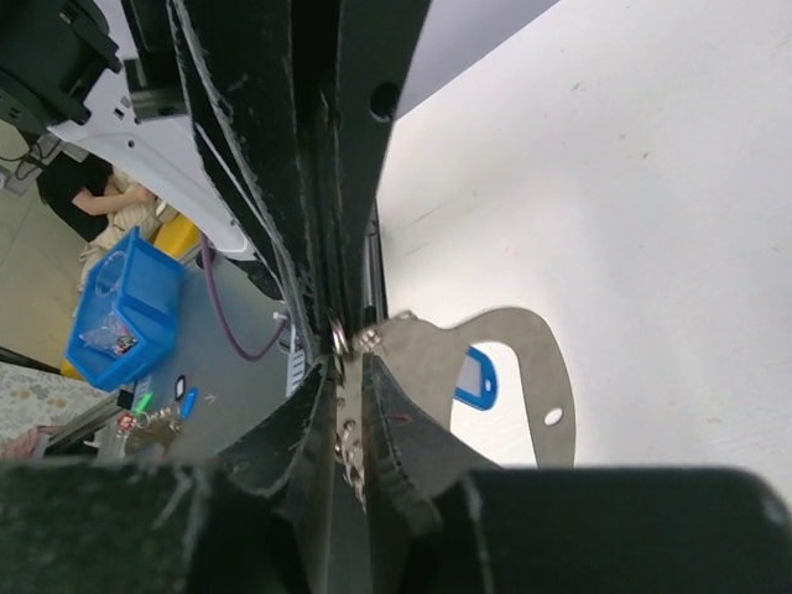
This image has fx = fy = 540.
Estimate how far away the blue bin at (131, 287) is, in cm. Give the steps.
Physical size ≈ 25.5 cm
Edges: (106, 389), (151, 245)
Size in pixels = sqrt((151 - 106)^2 + (389 - 245)^2) = 151 px
Distance = focal length * physical size / size in pixels = 540 * 25.5 / 151 = 91.2 cm
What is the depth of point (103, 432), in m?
0.887
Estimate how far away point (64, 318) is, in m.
2.626
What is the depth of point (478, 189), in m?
0.555
